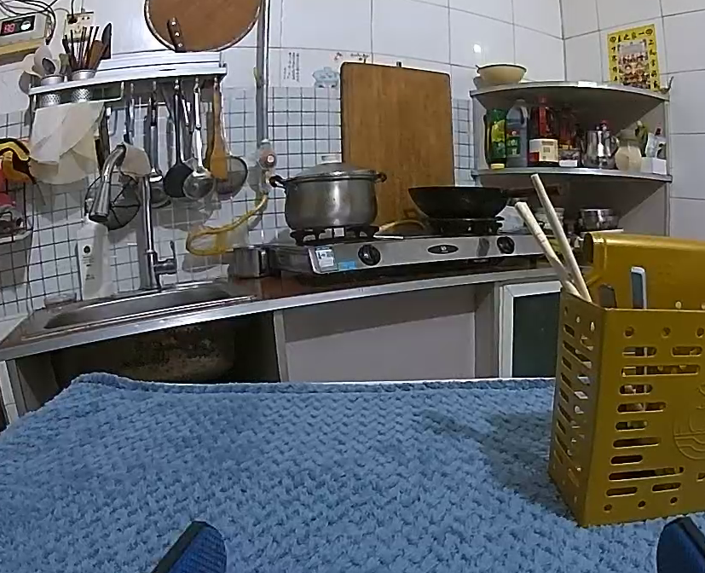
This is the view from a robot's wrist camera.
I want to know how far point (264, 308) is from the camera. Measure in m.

1.079 m

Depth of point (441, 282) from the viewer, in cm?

125.5 cm

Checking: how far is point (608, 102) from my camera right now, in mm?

1760 mm

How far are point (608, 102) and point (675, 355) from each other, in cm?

186.4 cm

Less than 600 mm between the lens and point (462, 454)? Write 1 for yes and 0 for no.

1

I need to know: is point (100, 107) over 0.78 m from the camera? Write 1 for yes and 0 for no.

1

